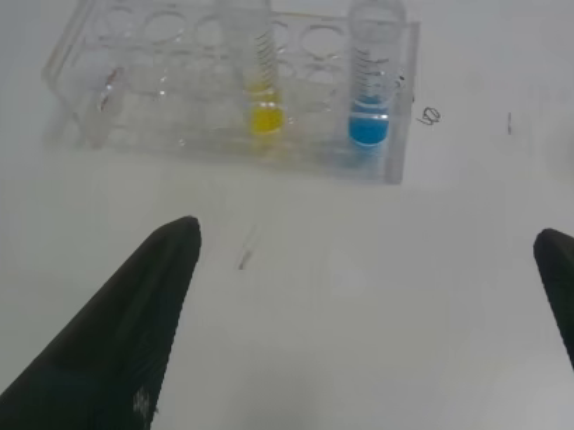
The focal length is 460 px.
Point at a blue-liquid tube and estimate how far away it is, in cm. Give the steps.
Location: (375, 63)
Edges: (351, 73), (396, 73)
Apparent size = 396 - 351 = 45 px
Real size ≈ 2.6 cm
Distance = focal length × real size / apparent size = 460 × 2.6 / 45 = 26.6 cm
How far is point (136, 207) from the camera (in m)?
0.33
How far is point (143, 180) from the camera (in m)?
0.34
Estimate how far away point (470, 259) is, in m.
0.31
